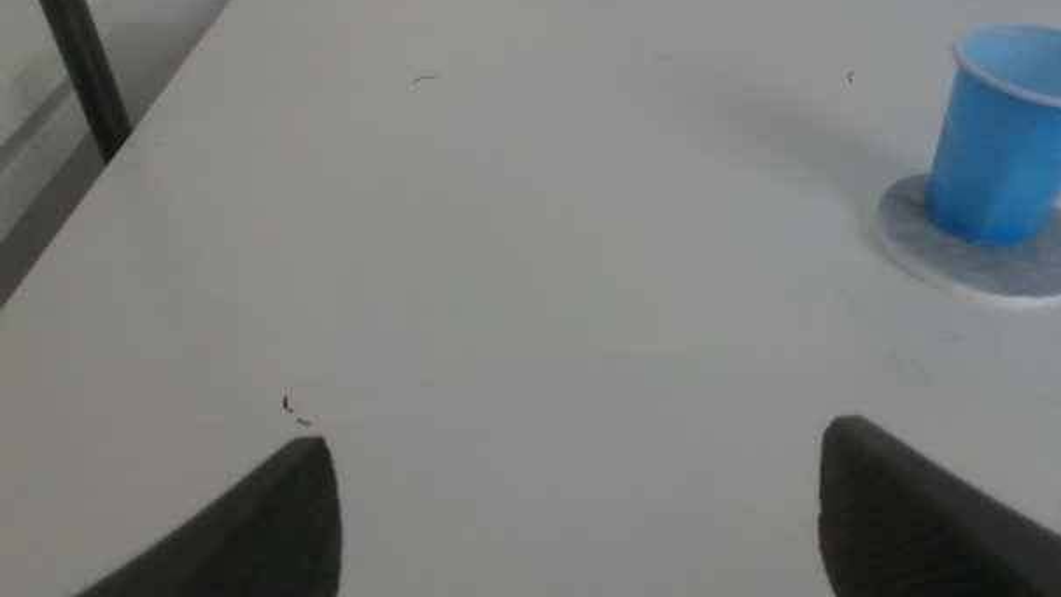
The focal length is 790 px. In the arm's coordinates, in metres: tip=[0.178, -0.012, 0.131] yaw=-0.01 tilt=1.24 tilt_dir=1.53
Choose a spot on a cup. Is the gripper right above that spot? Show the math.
Cup: at (1033, 109)
Spot straight below the gripper: below the image
Error right in the image ≈ 0.176 m
Error up in the image ≈ 0.194 m
Image right, in the arm's axes = (cos(yaw), sin(yaw)) = (cos(-0.01), sin(-0.01)) = (1.000, -0.010)
Image up, in the arm's axes = (-sin(yaw), cos(yaw)) = (0.010, 1.000)
Move = error right * image right + error up * image up = 0.176 * (1.000, -0.010) + 0.194 * (0.010, 1.000) = (0.178, 0.192) m
Goal = tip + move = (0.178, -0.012) + (0.178, 0.192) = (0.356, 0.180) m
Length of the move = sqrt(0.178^2 + 0.192^2) = 0.262 m
Lined up (within 0.02 m)? 0.262 >= 0.02, so no
